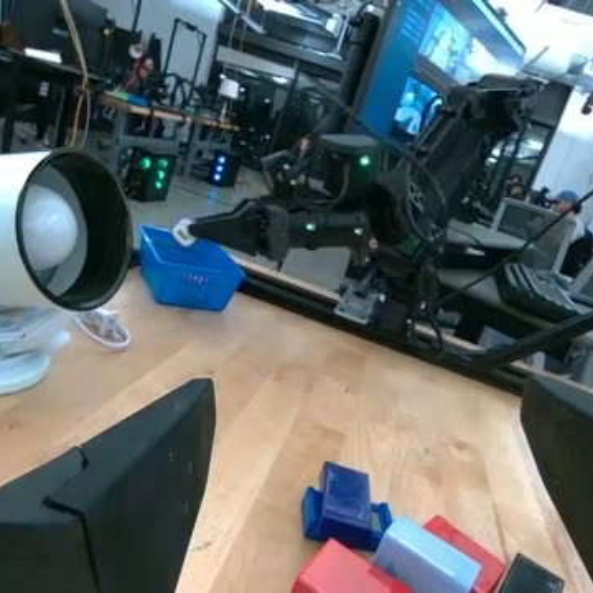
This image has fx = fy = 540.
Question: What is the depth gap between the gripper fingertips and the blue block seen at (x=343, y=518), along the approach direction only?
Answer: Only counting the approach direction, the blue block seen at (x=343, y=518) is forward of the fingertip plane by 17.3 centimetres.

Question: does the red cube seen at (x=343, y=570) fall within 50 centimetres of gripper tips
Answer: yes

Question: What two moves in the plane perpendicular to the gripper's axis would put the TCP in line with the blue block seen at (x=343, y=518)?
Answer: The alignment correction needed for the blue block seen at (x=343, y=518) in the gripper frame is 0.6 centimetres right and 18.7 centimetres down.

